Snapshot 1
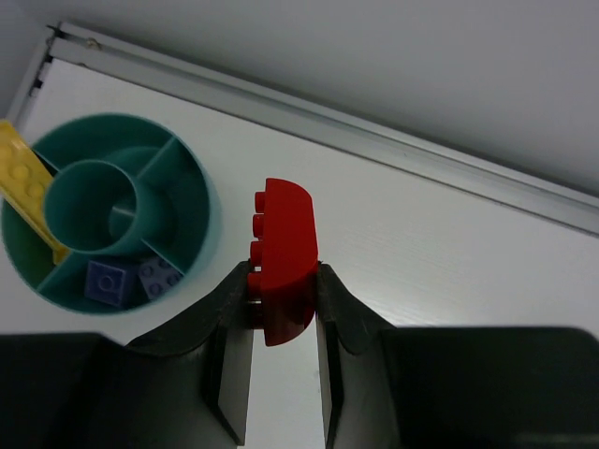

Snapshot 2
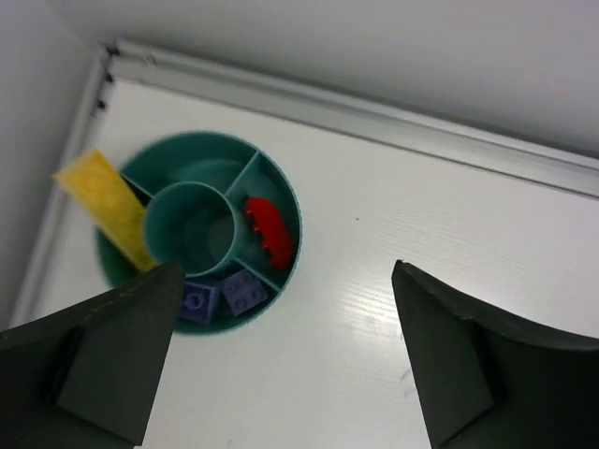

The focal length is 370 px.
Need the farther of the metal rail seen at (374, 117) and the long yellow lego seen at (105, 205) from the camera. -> The metal rail
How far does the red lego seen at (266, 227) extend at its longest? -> About 6.4 cm
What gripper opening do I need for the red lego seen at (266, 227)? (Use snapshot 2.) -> About 2.3 cm
